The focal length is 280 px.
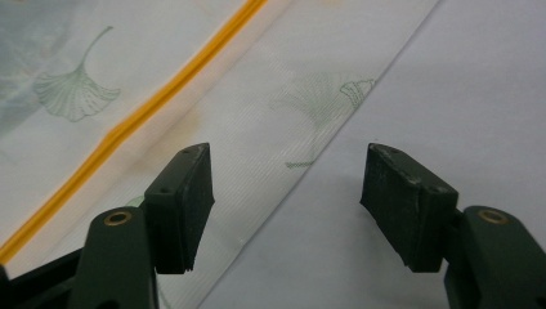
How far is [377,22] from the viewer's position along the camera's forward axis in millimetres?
151

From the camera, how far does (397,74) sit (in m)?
0.138

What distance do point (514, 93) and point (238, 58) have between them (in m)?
0.135

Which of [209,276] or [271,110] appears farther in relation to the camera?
[271,110]

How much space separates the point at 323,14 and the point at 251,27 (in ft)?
0.143

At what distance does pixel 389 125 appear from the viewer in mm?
128

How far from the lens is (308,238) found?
0.118 meters

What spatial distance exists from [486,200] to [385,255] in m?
0.043

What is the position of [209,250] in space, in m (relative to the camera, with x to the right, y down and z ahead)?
(-0.028, 0.043, 0.125)

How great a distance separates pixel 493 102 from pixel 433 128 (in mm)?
27

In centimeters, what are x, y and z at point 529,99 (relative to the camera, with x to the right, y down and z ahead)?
(10.7, -2.3, 11.6)

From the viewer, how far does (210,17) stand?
182 millimetres

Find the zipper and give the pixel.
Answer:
(161, 90)

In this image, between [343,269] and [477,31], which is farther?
[477,31]

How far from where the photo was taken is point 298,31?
162 millimetres

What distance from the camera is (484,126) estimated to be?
0.382 ft

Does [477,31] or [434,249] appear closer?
[434,249]

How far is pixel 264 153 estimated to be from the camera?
138 millimetres
